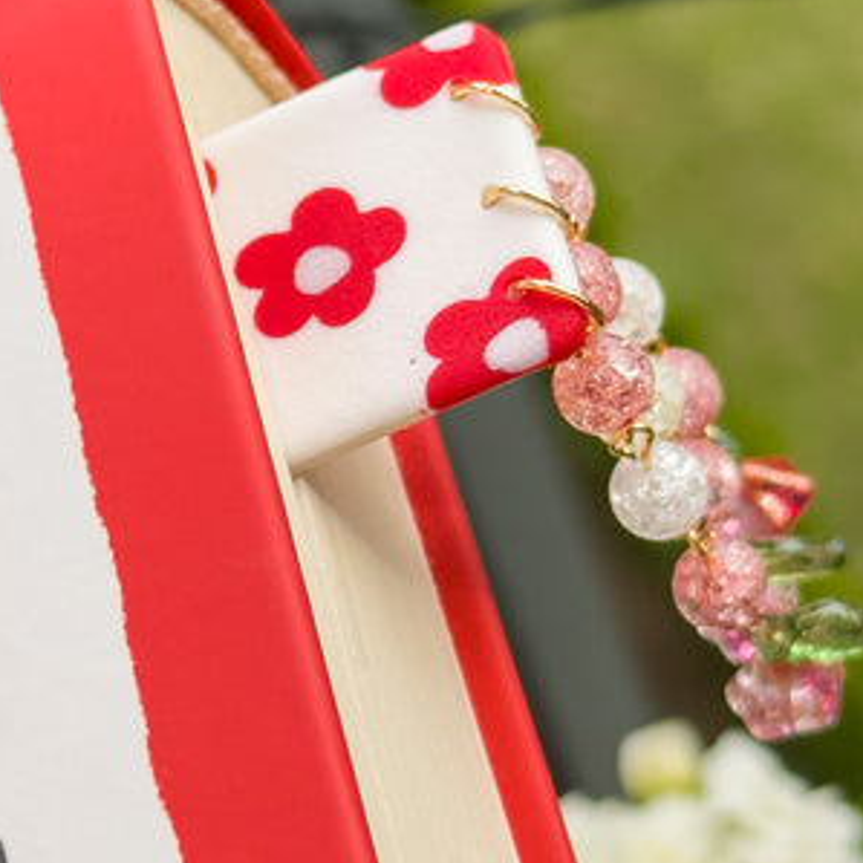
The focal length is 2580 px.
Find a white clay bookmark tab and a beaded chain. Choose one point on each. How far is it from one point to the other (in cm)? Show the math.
White clay bookmark tab: at (393, 243), depth ≈ 19.4 cm
Beaded chain: at (702, 494), depth ≈ 20.7 cm
Offset in the image plane ≈ 3.1 cm
Depth offset = 20.7 − 19.4 = 1.3 cm
Distance = √(offset in the image plane² + depth offset²) = √(3.1² + 1.3²) = 3.4 cm
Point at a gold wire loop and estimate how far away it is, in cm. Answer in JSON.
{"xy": [532, 206], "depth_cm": 19.2}
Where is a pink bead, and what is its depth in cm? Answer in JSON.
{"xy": [786, 699], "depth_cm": 21.6}
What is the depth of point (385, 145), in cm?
19.7
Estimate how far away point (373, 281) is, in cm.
19.4
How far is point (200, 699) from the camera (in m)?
0.176
